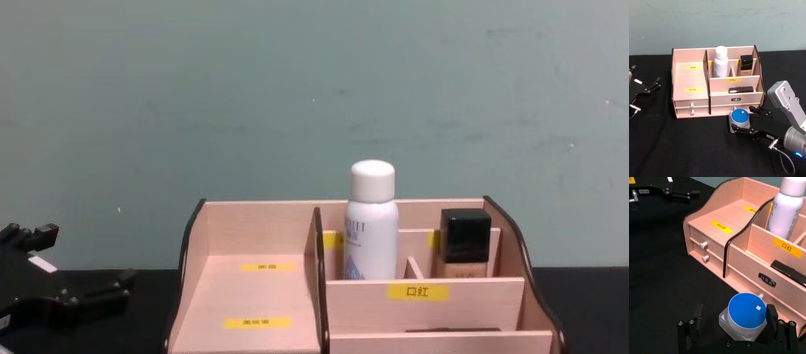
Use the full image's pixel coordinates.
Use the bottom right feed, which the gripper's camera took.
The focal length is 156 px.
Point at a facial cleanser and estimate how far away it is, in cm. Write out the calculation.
Pixel: (788, 204)
Opposite edges: (775, 197), (801, 207)
Apparent size = sqrt((801 - 775)^2 + (207 - 197)^2) = 28 px
Actual size: about 4.1 cm
Depth = focal length * actual size / apparent size = 156 * 4.1 / 28 = 22.8 cm
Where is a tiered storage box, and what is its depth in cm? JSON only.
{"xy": [721, 216], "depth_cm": 33.2}
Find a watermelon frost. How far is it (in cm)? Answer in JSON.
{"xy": [746, 311], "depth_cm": 21.3}
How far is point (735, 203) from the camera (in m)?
0.380
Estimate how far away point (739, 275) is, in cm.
28.5
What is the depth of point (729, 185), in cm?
34.4
